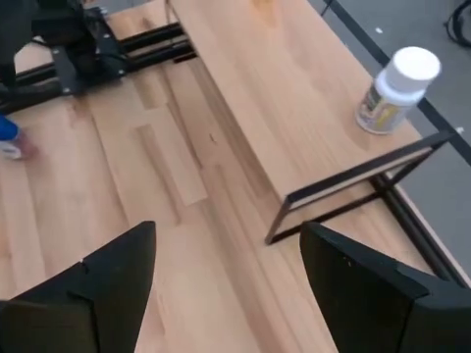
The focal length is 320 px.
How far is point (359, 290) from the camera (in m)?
0.074
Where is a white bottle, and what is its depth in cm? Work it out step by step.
Location: (410, 73)
Opposite edges: (378, 74), (415, 105)
Size in pixels = √((415 - 378)² + (105 - 74)²) = 48 px
Physical size ≈ 5.0 cm
Distance = focal length · physical size / size in pixels = 320 · 5.0 / 48 = 33.3 cm
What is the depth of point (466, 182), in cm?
140.9
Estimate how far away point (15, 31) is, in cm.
28.3
